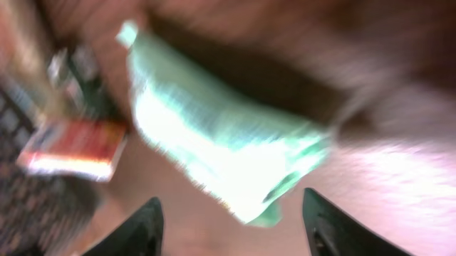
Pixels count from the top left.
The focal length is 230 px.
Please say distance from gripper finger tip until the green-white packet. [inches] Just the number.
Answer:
1
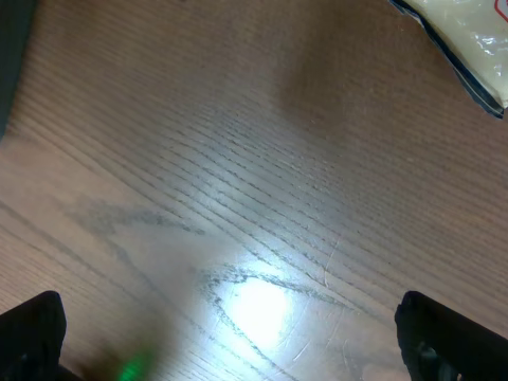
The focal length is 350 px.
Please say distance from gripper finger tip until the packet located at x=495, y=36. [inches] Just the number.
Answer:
6
